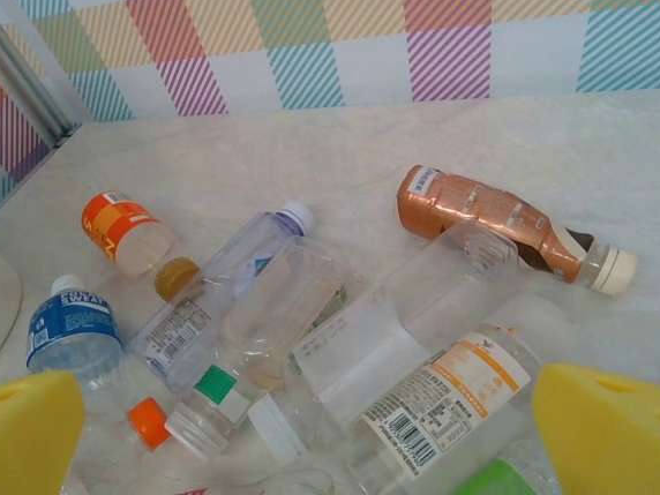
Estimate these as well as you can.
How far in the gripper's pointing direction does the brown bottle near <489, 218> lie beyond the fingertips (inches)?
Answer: 8.7 inches.
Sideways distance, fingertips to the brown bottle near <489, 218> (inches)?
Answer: Right by 5.2 inches.
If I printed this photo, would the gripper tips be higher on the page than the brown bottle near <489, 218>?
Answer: No.
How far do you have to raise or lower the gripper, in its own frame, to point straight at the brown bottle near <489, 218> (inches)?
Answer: Down by 2.7 inches.
